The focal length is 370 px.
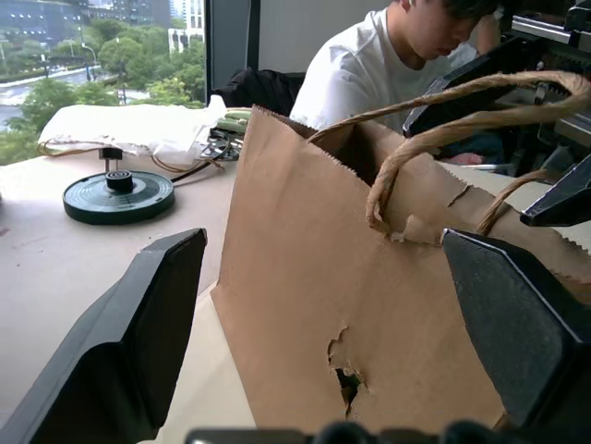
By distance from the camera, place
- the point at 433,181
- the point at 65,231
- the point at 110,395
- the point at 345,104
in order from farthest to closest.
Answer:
the point at 345,104 → the point at 65,231 → the point at 433,181 → the point at 110,395

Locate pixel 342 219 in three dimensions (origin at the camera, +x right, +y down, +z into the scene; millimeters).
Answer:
(20, -2, 159)

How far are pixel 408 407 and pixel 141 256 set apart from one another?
4.31 inches

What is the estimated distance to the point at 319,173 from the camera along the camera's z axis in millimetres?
170

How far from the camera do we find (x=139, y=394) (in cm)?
6.5

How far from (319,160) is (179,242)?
99 mm

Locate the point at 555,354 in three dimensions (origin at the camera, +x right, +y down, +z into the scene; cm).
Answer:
(4.4, 2.2, 6.1)

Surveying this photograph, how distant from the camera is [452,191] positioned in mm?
129

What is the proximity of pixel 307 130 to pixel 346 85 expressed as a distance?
64.3 cm

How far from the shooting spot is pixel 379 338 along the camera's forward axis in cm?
14.3

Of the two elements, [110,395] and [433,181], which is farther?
[433,181]

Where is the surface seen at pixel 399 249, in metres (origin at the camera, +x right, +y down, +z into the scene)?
(0.038, 0.009, 0.133)

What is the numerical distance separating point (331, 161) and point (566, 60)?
4.62 inches

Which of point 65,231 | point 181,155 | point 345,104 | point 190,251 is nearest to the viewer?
point 190,251

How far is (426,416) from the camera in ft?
0.410

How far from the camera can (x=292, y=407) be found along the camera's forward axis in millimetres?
190

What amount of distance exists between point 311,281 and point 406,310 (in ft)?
0.183

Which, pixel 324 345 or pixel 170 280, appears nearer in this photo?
pixel 170 280

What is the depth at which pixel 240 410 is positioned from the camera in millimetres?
209

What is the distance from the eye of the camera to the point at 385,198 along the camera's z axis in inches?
5.34

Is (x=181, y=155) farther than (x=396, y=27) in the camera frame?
No

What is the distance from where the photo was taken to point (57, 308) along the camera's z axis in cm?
27.8

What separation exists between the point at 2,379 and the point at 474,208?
27.9cm
